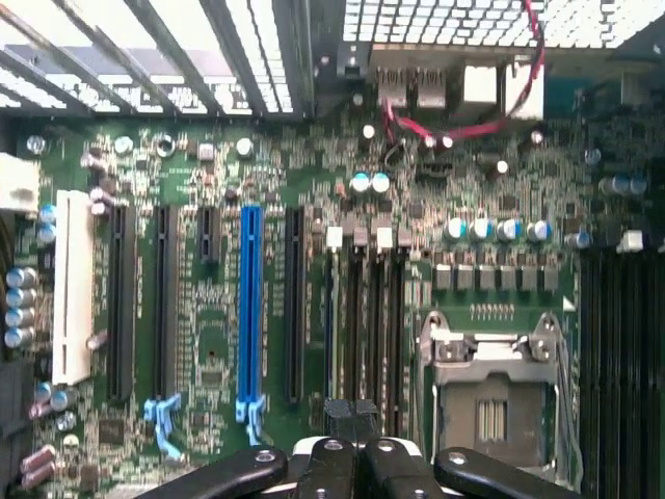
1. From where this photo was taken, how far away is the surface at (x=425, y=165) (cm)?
about 19 cm
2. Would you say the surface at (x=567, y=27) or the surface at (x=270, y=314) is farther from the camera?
the surface at (x=270, y=314)
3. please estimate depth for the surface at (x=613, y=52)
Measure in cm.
about 17 cm
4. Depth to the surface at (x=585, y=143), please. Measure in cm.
about 20 cm
